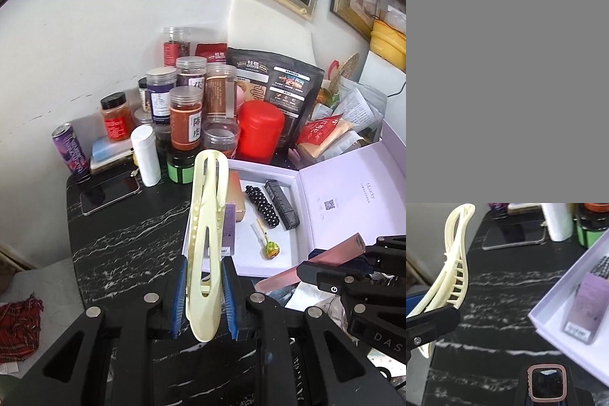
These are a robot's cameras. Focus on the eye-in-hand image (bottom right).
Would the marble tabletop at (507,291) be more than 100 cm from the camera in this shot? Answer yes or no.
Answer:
no
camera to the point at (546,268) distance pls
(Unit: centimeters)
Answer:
about 40.3 cm
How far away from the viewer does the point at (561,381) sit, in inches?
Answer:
about 3.8 in
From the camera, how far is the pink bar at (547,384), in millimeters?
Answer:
about 99 mm
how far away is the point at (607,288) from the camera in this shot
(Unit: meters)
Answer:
about 0.273 m
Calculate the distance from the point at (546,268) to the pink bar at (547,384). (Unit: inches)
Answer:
about 12.8 in
